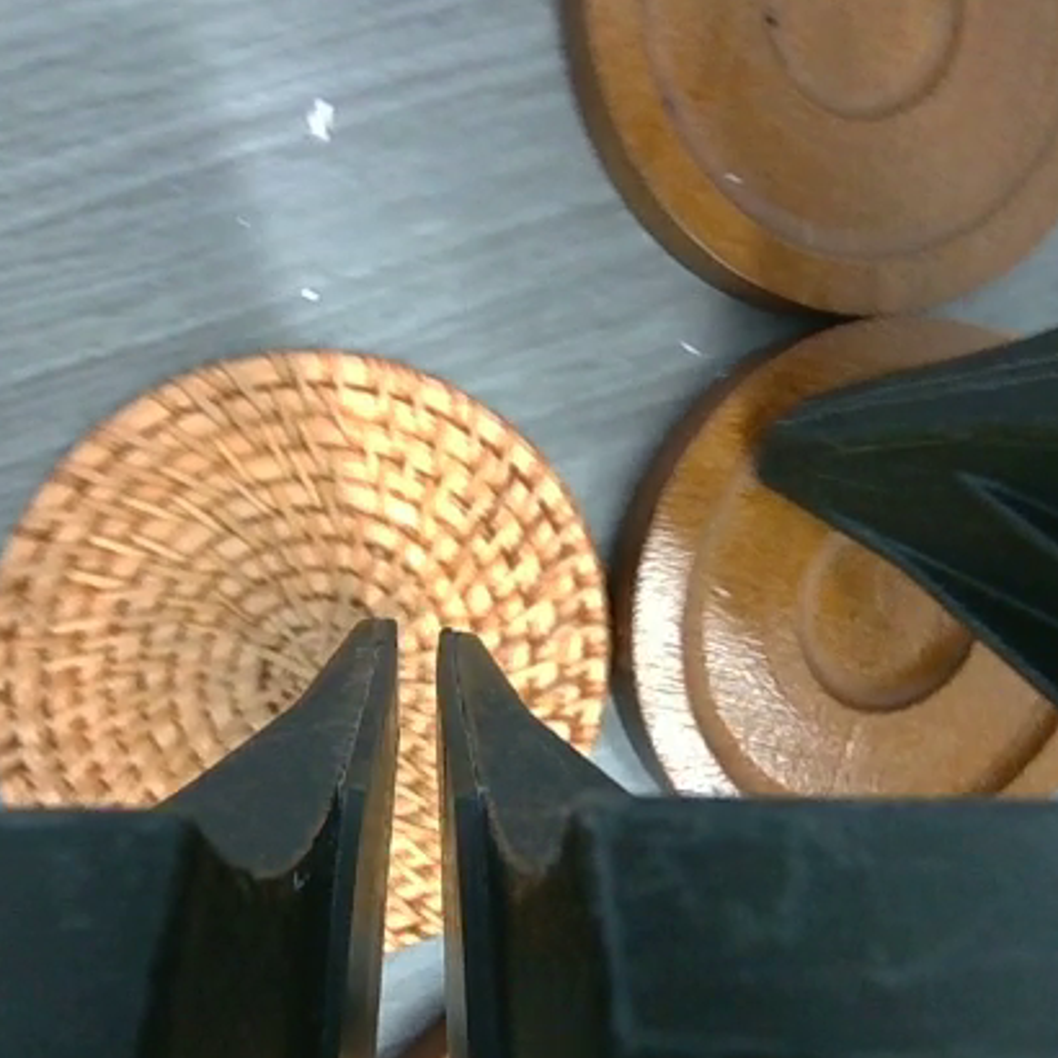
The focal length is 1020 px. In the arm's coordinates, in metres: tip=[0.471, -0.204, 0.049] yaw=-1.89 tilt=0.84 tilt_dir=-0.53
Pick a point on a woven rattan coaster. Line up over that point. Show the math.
Woven rattan coaster: at (274, 499)
Going straight down, the gripper lands at: (381, 619)
Error right in the picture ≈ -0.018 m
Error up in the picture ≈ 0.020 m
Picture right, in the arm's axes = (cos(yaw), sin(yaw)) = (cos(-1.89), sin(-1.89)) = (-0.314, -0.949)
Picture up, in the arm's axes = (-sin(yaw), cos(yaw)) = (0.949, -0.314)
Move = error right * picture right + error up * picture up = -0.018 * (-0.314, -0.949) + 0.020 * (0.949, -0.314) = (0.025, 0.011) m
Goal = tip + move = (0.471, -0.204) + (0.025, 0.011) = (0.496, -0.193) m
Length of the move = sqrt(0.025^2 + 0.011^2) = 0.027 m
Already lined up (within 0.02 m)? 0.027 >= 0.02, so no
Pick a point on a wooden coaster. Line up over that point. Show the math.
Wooden coaster: at (852, 104)
Going straight down, the gripper lands at: (381, 619)
Error right in the picture ≈ 0.080 m
Error up in the picture ≈ 0.090 m
Picture right, in the arm's axes = (cos(yaw), sin(yaw)) = (cos(-1.89), sin(-1.89)) = (-0.314, -0.949)
Picture up, in the arm's axes = (-sin(yaw), cos(yaw)) = (0.949, -0.314)
Move = error right * picture right + error up * picture up = 0.080 * (-0.314, -0.949) + 0.090 * (0.949, -0.314) = (0.060, -0.104) m
Goal = tip + move = (0.471, -0.204) + (0.060, -0.104) = (0.531, -0.308) m
Length of the move = sqrt(0.060^2 + (-0.104)^2) = 0.120 m
Already lined up (within 0.02 m)? 0.120 >= 0.02, so no
